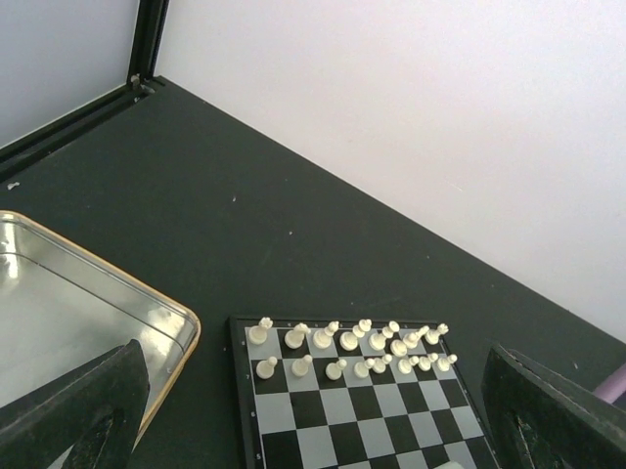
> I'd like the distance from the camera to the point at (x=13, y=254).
approximately 307 millimeters
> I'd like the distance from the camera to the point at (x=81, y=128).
approximately 473 millimeters
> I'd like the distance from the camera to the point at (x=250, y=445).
approximately 296 millimeters
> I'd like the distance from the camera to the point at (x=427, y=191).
approximately 673 millimeters
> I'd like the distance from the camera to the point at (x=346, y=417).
approximately 347 millimeters
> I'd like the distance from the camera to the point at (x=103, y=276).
approximately 306 millimeters
